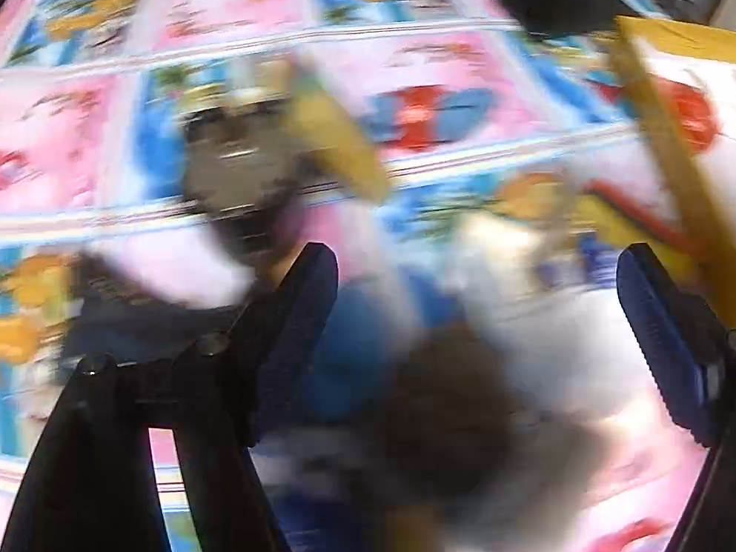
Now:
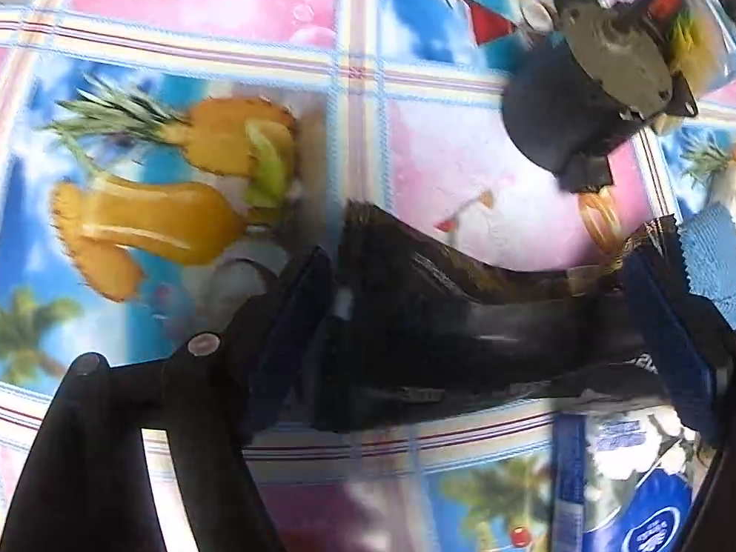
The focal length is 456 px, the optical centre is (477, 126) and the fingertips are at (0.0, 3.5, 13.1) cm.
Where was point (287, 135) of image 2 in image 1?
[64, 275]
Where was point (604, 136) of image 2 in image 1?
[253, 232]
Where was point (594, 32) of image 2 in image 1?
[216, 148]
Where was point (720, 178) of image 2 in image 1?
[450, 233]
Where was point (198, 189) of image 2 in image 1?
[21, 317]
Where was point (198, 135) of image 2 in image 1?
[19, 283]
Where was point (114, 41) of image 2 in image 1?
out of view
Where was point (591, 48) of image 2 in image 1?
[207, 165]
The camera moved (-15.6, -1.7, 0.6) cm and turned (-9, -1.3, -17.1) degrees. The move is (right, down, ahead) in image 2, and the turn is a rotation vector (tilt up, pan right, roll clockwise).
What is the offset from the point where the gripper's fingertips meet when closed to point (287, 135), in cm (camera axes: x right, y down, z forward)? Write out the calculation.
In image 1: (64, 275)
Lens distortion: too large to triangulate
Depth by eye ≈ 16.2 cm
Right of the camera ≈ -7.2 cm
Down from the camera ≈ 0.3 cm
From the fingertips = (right, down, depth) - fingertips = (-7.2, 0.3, 16.2) - (0.0, 3.5, 13.1) = (-7.2, -3.2, 3.1) cm
If I closed now, would that point be between the fingertips? no
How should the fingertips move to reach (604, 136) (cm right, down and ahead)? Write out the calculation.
In image 1: (253, 232)
Lens distortion: too large to triangulate
Depth by eye ≈ 17.1 cm
Right of the camera = (x - centre x) · depth / focal length = (604 - 477) · 17.1 / 456 = 4.8 cm
Down from the camera = (y - centre y) · depth / focal length = (136 - 126) · 17.1 / 456 = 0.4 cm
From the fingertips = (right, down, depth) - fingertips = (4.8, 0.4, 17.1) - (0.0, 3.5, 13.1) = (4.8, -3.1, 4.0) cm
If I closed now, would that point be between the fingertips? no
